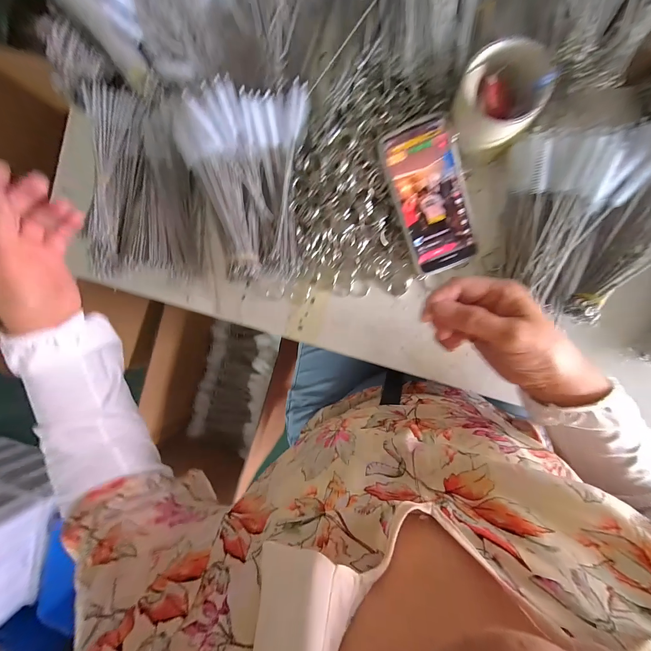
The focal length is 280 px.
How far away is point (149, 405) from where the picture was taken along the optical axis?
0.761m

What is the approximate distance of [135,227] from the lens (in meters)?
0.400

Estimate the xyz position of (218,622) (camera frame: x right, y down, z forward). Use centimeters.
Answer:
(-5.9, 16.5, 15.8)

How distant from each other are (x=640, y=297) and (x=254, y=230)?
476 mm

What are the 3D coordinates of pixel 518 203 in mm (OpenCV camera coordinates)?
(218, -138, 321)

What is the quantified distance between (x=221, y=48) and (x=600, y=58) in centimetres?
42.3

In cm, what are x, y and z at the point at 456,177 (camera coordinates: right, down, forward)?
(15.1, -17.0, 32.6)

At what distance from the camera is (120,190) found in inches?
15.73

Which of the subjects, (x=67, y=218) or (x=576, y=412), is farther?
(x=67, y=218)

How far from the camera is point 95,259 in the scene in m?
0.395

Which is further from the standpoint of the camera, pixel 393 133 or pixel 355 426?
pixel 393 133

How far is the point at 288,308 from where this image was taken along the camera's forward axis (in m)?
0.394

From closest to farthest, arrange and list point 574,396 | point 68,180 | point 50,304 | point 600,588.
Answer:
point 600,588, point 574,396, point 50,304, point 68,180

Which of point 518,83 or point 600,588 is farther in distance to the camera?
point 518,83

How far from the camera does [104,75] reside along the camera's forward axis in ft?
1.227

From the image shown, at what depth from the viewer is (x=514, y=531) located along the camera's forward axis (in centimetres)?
17.3

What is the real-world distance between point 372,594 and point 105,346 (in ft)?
1.065

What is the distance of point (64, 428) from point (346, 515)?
268mm

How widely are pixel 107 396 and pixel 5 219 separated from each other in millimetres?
176

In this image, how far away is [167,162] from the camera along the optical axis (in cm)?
38.2

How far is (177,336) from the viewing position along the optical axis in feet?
2.547

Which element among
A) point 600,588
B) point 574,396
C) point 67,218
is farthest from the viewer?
point 67,218

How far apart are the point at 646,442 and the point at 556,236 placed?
0.683ft
